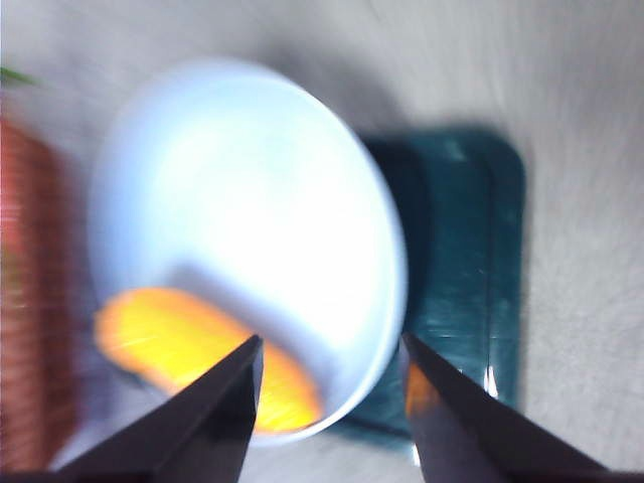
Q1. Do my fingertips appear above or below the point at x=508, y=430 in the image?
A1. above

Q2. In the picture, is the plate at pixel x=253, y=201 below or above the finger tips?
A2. above

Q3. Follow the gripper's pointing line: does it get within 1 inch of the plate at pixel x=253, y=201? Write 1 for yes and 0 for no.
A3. 0

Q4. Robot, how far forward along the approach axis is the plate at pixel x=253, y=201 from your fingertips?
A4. about 163 millimetres

